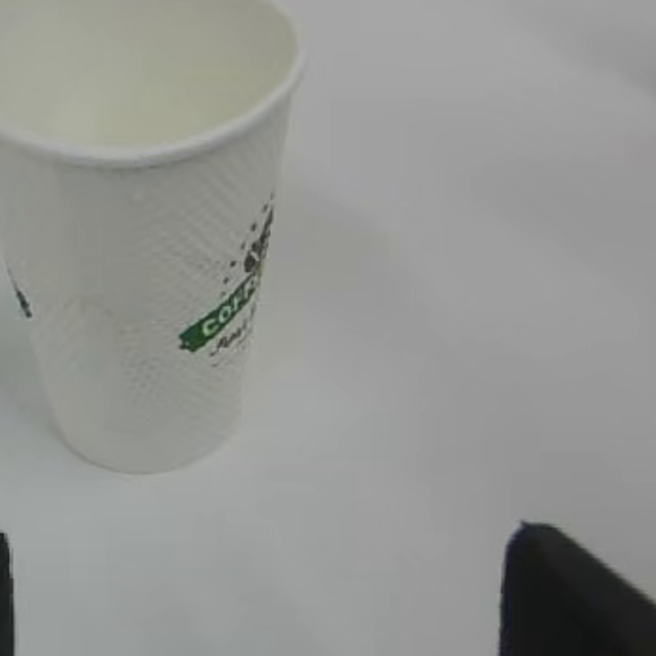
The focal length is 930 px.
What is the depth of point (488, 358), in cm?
30.1
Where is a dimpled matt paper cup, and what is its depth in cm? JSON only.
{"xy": [131, 212], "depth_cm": 18.5}
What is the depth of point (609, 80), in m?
0.44
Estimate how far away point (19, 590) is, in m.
0.24
